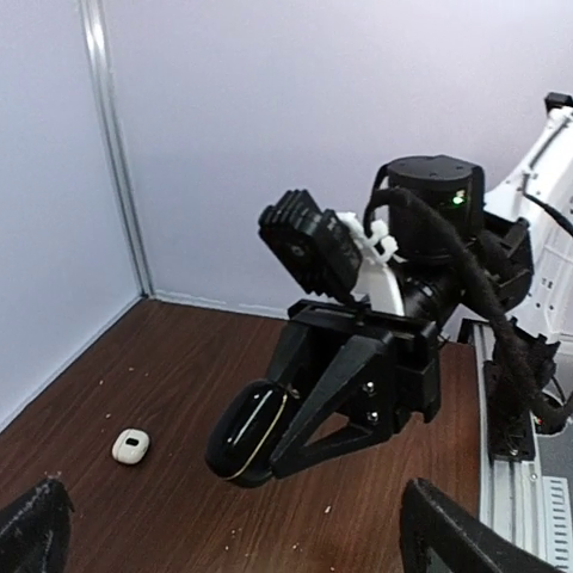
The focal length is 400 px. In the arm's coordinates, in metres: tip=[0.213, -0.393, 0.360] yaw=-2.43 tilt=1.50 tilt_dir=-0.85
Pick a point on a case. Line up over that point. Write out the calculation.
Case: at (246, 431)
Going straight down, the gripper lands: below the picture
Error right in the picture ≈ -0.001 m
Error up in the picture ≈ 0.072 m
Picture right, in the arm's axes = (cos(yaw), sin(yaw)) = (cos(-2.43), sin(-2.43)) = (-0.757, -0.653)
Picture up, in the arm's axes = (-sin(yaw), cos(yaw)) = (0.653, -0.757)
Move = error right * picture right + error up * picture up = -0.001 * (-0.757, -0.653) + 0.072 * (0.653, -0.757) = (0.048, -0.054) m
Target = tip + move = (0.213, -0.393) + (0.048, -0.054) = (0.261, -0.447) m
Length of the move = sqrt(0.048^2 + (-0.054)^2) = 0.072 m
Lined up before moving (within 0.02 m)? 0.072 >= 0.02, so no
